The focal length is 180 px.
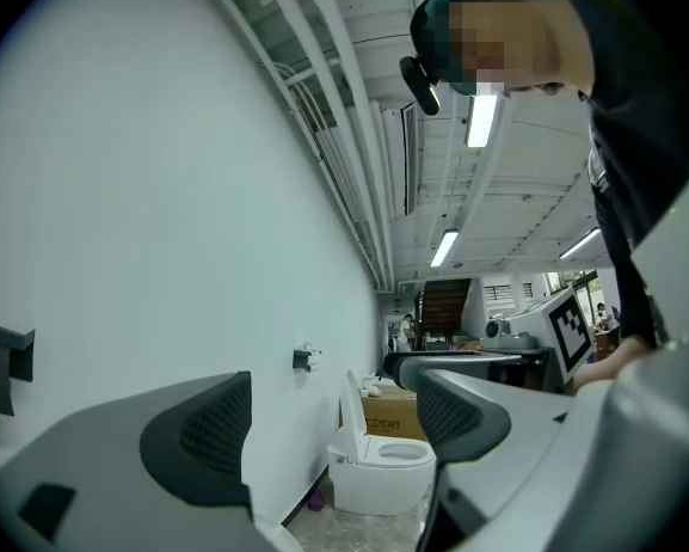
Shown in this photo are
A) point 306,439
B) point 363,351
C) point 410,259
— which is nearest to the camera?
point 306,439

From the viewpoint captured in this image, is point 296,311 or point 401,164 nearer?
point 296,311

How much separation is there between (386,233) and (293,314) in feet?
6.372

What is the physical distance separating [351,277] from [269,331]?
1716 millimetres

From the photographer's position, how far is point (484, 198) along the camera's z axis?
6.864ft

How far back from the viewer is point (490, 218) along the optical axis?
2.412 meters

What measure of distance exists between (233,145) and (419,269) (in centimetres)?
427.1

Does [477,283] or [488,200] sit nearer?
[488,200]

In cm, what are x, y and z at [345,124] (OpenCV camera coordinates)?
(2.2, -110.4, 109.8)

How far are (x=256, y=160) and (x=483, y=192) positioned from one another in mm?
2377

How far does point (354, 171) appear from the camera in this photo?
1506mm

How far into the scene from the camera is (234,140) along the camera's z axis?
0.583m

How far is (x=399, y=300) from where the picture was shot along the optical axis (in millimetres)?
5268

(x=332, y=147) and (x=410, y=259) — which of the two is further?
(x=410, y=259)

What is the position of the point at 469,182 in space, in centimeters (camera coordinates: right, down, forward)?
(158.7, -118.7, 189.5)

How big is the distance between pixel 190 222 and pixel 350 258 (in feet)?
6.920

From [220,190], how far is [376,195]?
62.43 inches

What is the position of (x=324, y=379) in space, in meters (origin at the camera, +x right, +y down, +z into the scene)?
(-0.151, 0.801, 1.263)

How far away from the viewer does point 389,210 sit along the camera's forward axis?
7.017 feet

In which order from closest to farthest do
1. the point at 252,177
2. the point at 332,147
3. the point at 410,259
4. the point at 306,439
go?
the point at 252,177 → the point at 306,439 → the point at 332,147 → the point at 410,259

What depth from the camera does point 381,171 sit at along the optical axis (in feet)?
4.966

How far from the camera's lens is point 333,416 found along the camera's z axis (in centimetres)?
135.8

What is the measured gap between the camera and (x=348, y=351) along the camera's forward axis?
193.2 centimetres
